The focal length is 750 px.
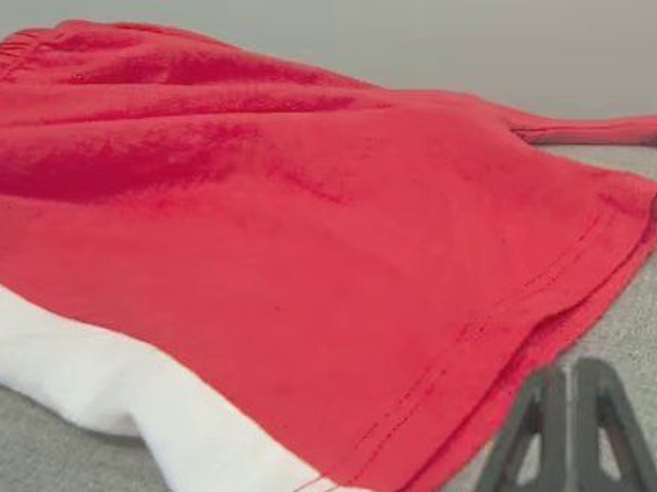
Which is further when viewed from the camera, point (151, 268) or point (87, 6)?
point (87, 6)

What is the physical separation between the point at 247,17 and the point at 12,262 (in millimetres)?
465

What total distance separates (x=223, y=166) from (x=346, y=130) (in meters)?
0.041

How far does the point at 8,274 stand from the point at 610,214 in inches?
6.59

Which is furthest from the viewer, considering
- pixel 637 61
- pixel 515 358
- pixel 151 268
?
pixel 637 61

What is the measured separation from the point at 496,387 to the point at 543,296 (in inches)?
1.24

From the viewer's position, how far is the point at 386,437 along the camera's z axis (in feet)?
0.549

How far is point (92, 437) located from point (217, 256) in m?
0.058

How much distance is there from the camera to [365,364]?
186 mm

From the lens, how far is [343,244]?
224mm

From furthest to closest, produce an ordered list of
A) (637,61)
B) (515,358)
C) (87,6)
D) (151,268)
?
(87,6) → (637,61) → (151,268) → (515,358)

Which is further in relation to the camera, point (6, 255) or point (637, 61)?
point (637, 61)

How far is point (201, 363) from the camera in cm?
19.3

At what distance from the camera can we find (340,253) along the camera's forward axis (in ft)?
0.720

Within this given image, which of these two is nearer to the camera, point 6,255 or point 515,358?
point 515,358

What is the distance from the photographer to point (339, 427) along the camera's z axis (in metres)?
0.172

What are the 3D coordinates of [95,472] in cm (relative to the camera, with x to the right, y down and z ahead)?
(-4.9, 5.0, 18.5)

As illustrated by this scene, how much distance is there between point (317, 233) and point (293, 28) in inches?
17.54

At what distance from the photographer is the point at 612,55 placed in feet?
1.692

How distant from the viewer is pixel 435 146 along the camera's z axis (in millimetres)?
248

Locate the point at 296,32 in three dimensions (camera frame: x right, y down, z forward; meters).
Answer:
(-0.024, -0.173, 0.643)

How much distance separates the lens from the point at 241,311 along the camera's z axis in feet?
0.672

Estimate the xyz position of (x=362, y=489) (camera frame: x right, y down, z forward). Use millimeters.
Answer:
(7, 50, 157)
